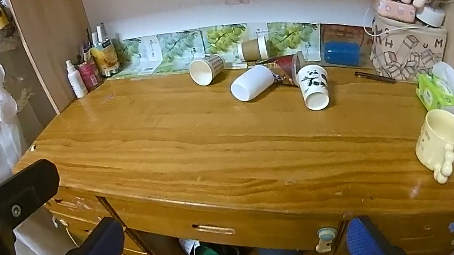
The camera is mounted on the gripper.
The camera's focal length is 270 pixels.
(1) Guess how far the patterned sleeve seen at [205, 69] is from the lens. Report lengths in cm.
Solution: 66.1 centimeters
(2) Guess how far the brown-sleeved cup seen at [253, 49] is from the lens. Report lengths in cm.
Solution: 71.5 centimeters
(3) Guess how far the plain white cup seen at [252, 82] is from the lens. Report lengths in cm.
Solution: 58.0 centimeters
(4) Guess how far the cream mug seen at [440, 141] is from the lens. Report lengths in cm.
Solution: 34.2 centimeters
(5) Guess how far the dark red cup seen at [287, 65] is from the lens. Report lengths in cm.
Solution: 58.2 centimeters
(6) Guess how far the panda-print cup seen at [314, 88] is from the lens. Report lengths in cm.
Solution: 52.3 centimeters
